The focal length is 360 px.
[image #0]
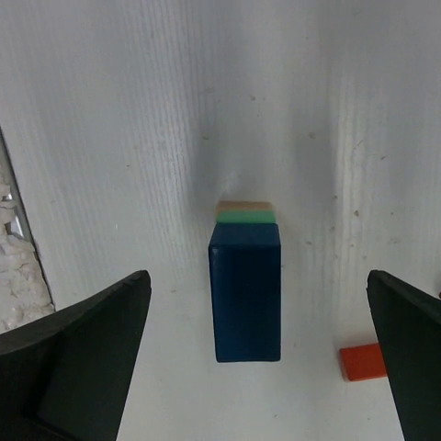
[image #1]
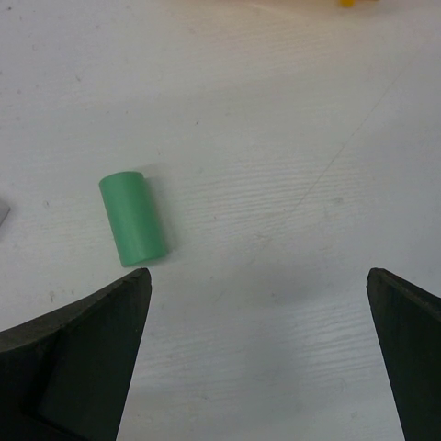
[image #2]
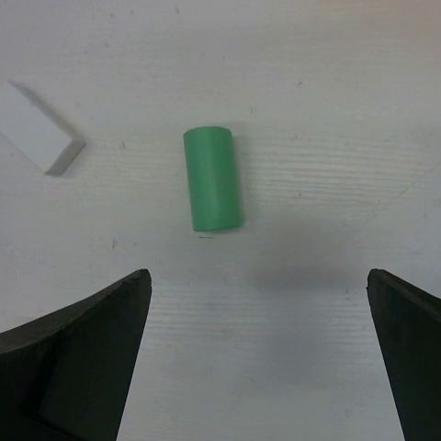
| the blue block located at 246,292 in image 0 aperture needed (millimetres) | 29 |
